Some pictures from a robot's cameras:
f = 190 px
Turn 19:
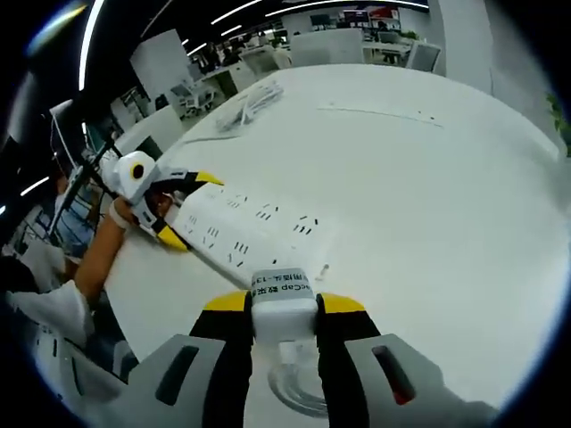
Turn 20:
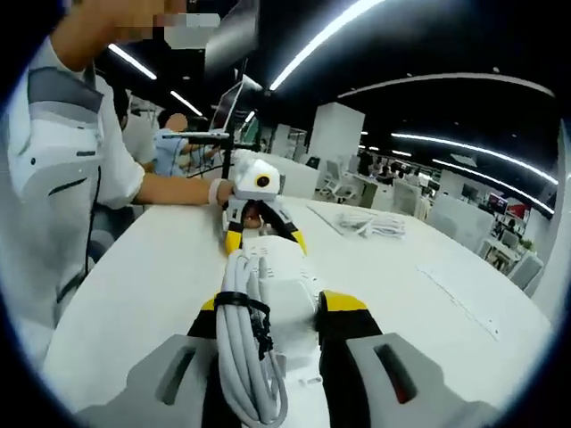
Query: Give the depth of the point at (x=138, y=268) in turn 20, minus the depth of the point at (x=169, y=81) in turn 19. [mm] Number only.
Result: -2843
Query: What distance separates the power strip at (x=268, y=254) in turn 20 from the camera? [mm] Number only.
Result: 235
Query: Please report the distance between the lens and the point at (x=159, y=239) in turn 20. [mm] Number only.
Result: 253
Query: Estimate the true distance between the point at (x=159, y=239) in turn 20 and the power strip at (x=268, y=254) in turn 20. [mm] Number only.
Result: 182
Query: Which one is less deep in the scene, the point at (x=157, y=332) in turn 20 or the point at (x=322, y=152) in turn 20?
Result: point at (x=157, y=332) in turn 20
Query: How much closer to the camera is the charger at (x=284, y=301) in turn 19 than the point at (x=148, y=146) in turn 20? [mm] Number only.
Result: 645
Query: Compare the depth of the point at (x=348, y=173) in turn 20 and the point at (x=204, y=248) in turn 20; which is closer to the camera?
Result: point at (x=204, y=248) in turn 20
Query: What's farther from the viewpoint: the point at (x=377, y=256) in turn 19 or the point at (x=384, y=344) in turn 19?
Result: point at (x=377, y=256) in turn 19
